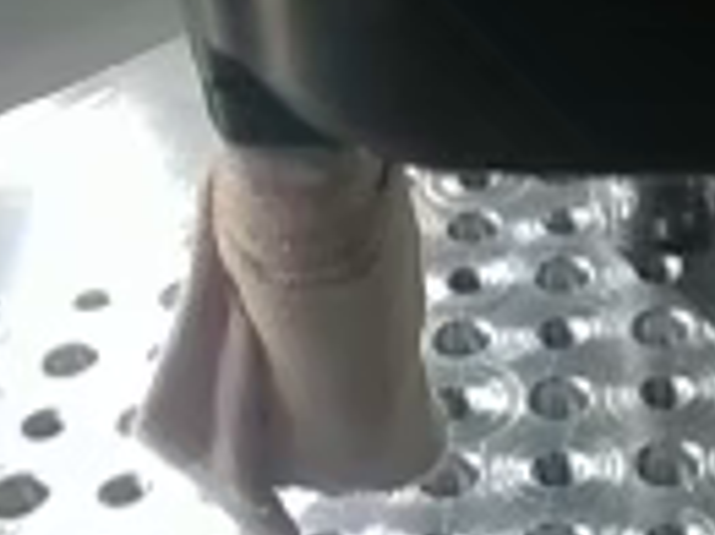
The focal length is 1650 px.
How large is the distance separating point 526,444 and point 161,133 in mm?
109

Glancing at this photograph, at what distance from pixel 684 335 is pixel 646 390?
0.043 feet

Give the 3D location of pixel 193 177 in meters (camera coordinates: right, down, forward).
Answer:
(-0.027, -0.015, 0.283)

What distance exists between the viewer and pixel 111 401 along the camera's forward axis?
23.7 centimetres

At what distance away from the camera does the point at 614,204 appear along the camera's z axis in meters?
0.255

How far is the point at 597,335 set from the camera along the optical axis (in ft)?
0.760

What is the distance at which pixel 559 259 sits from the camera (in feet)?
0.812

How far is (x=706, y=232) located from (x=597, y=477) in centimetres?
5.5

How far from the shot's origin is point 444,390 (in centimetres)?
22.7

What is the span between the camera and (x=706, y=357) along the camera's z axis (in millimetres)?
223

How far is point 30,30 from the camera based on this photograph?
1933 mm

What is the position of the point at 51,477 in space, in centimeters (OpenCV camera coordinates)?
(-4.0, 2.8, 22.5)

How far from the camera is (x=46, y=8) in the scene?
1982 mm

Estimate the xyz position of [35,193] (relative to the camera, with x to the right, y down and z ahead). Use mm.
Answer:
(-53, -12, 285)

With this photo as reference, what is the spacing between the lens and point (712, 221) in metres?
0.249
